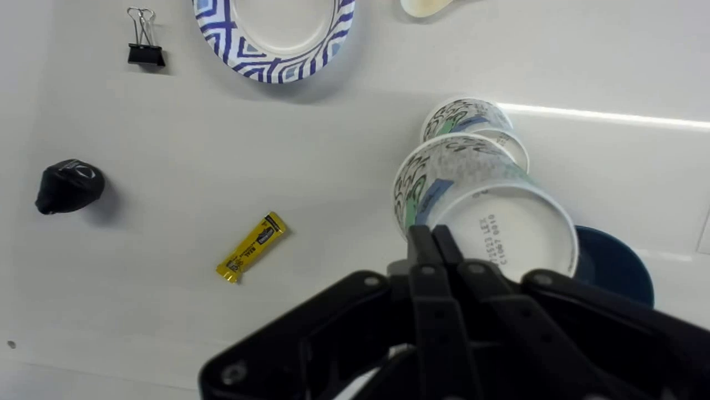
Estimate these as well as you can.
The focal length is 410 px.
<question>Point column 542, row 312 — depth?</question>
<answer>9.8 centimeters or so.</answer>
<question>Point column 15, row 344 — depth?</question>
<answer>59.1 centimeters or so.</answer>
<question>Point column 265, row 24 — depth?</question>
<answer>40.4 centimeters or so.</answer>
